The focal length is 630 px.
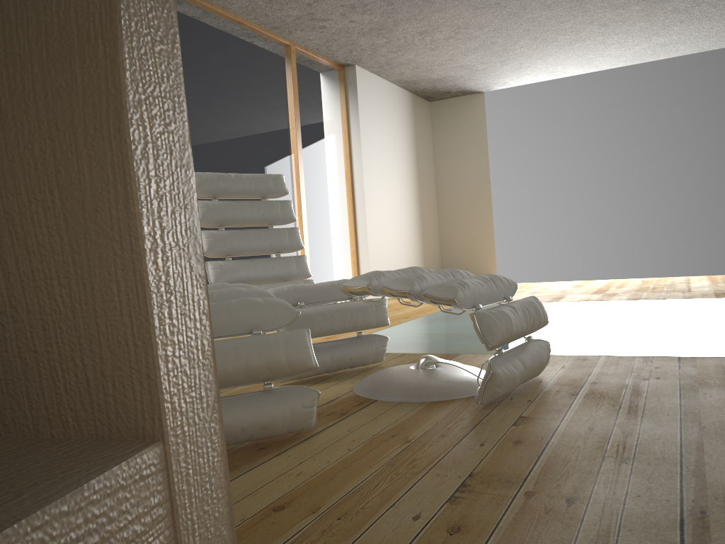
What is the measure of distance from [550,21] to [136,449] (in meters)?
6.02

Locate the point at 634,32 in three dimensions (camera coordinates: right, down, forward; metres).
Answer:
(2.62, -2.13, 6.04)

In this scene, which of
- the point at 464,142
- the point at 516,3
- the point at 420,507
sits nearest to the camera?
the point at 420,507

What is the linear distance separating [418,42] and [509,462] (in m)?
5.10

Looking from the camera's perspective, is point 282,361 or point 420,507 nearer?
point 420,507

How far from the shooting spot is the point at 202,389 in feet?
0.88

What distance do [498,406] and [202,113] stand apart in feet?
11.1

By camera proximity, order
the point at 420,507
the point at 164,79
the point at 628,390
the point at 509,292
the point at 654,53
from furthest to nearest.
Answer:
the point at 654,53, the point at 509,292, the point at 628,390, the point at 420,507, the point at 164,79

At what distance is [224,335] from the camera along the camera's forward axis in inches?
69.4

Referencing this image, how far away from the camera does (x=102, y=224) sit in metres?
0.24

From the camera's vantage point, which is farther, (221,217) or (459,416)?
(221,217)

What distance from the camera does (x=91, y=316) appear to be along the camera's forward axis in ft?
0.80

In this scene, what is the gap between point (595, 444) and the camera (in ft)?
5.03

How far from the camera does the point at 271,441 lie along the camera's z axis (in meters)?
1.75

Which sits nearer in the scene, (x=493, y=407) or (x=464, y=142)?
(x=493, y=407)

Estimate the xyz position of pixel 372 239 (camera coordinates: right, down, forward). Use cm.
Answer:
(10, -14, 654)

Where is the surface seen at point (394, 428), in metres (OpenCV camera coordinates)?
(0.09, 0.50, 1.80)

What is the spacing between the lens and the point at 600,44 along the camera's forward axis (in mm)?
6343

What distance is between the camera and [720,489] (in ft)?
3.99

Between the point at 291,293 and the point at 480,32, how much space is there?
13.4 feet

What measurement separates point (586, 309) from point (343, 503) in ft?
11.6

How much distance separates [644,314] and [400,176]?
12.5ft

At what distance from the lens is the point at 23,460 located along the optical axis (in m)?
0.23
